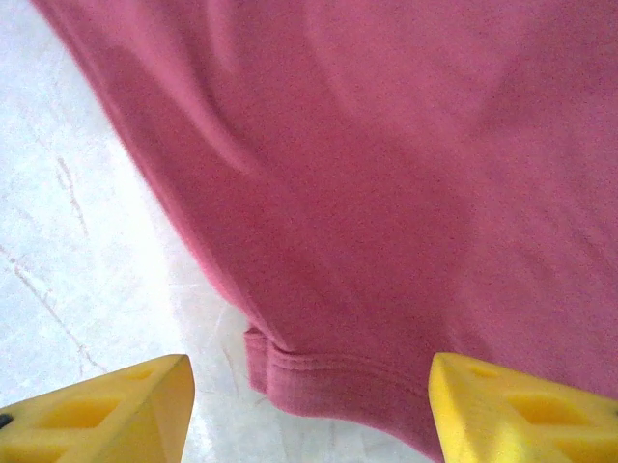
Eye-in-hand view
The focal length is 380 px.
Prompt: Let me check the distance from pixel [275, 40] to pixel [247, 405]. (Unit: cm) Round it. Don't use digits.
Response: Fourteen centimetres.

Prompt: From this vantage point, how far off is pixel [470, 87] (cm)? Round it. Don't use digits.
Response: Fourteen centimetres.

Prompt: Need depth of pixel [247, 405] from the camera. (Unit: cm) Round it. Don't use digits.
Response: Fourteen centimetres.

Prompt: What's the length of the vector from pixel [240, 195] to pixel [470, 87] (cm)? Round it. Don't use digits.
Response: Nine centimetres.

Prompt: I want to know how far pixel [216, 137] is from pixel [537, 411]. (Unit: cm) Round it. Don't use digits.
Response: Thirteen centimetres.

Prompt: How far is pixel [537, 411] from where the picture was taken (cm)? Round it. Don't use digits.
Response: Seven centimetres.

Prompt: Depth of pixel [240, 195] from the viewer (cm)? Round it. Don't use digits.
Response: Fourteen centimetres.

